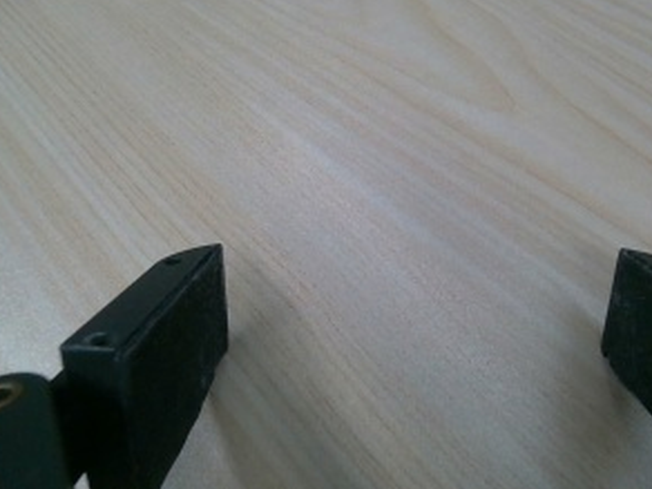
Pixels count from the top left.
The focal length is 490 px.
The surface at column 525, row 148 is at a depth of 12.6 cm.
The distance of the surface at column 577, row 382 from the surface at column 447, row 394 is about 2.8 cm.
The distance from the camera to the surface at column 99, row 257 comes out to 12.0 cm.
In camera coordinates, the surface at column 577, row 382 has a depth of 9.8 cm.
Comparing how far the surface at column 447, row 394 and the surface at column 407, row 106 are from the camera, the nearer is the surface at column 447, row 394.
